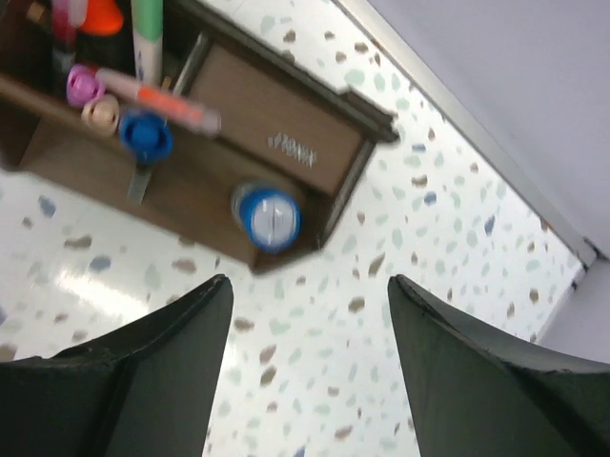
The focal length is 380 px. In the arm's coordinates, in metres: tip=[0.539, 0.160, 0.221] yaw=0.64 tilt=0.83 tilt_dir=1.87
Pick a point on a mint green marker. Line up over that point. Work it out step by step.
Mint green marker: pixel (145, 56)
Going straight down, the gripper lands at: (242, 238)
Offset right in the picture: about -0.060 m
Offset up in the picture: about 0.100 m
Picture right, in the arm's axes = (cos(yaw), sin(yaw)) = (cos(0.64), sin(0.64)) = (0.802, 0.597)
Picture up, in the arm's axes = (-sin(yaw), cos(yaw)) = (-0.597, 0.802)
Move = offset right * picture right + offset up * picture up = -0.060 * (0.802, 0.597) + 0.100 * (-0.597, 0.802) = (-0.108, 0.044) m
Goal = tip + move = (0.539, 0.160) + (-0.108, 0.044) = (0.431, 0.204) m
Distance to move = sqrt((-0.108)^2 + 0.044^2) = 0.117 m
Lined up before moving (within 0.02 m)? 0.117 >= 0.02, so no
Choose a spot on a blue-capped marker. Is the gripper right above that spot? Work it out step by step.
Blue-capped marker: pixel (268, 213)
Going straight down, the gripper lands at: (242, 238)
Offset right in the picture: about -0.006 m, after correcting for the viewing angle (in raw pixels, the point is right of the landing spot)
Offset up in the picture: about 0.024 m
Picture right, in the arm's axes = (cos(yaw), sin(yaw)) = (cos(0.64), sin(0.64)) = (0.802, 0.597)
Picture up, in the arm's axes = (-sin(yaw), cos(yaw)) = (-0.597, 0.802)
Move = offset right * picture right + offset up * picture up = -0.006 * (0.802, 0.597) + 0.024 * (-0.597, 0.802) = (-0.019, 0.016) m
Goal = tip + move = (0.539, 0.160) + (-0.019, 0.016) = (0.520, 0.176) m
Distance to move = sqrt((-0.019)^2 + 0.016^2) = 0.025 m
Lined up (within 0.02 m)? 0.025 >= 0.02, so no
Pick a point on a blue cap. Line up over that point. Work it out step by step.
Blue cap: pixel (145, 132)
Going straight down, the gripper lands at: (242, 238)
Offset right in the picture: about -0.058 m
Offset up in the picture: about 0.054 m
Picture right, in the arm's axes = (cos(yaw), sin(yaw)) = (cos(0.64), sin(0.64)) = (0.802, 0.597)
Picture up, in the arm's axes = (-sin(yaw), cos(yaw)) = (-0.597, 0.802)
Move = offset right * picture right + offset up * picture up = -0.058 * (0.802, 0.597) + 0.054 * (-0.597, 0.802) = (-0.079, 0.009) m
Goal = tip + move = (0.539, 0.160) + (-0.079, 0.009) = (0.460, 0.169) m
Distance to move = sqrt((-0.079)^2 + 0.009^2) = 0.080 m
Lined up before moving (within 0.02 m)? 0.080 >= 0.02, so no
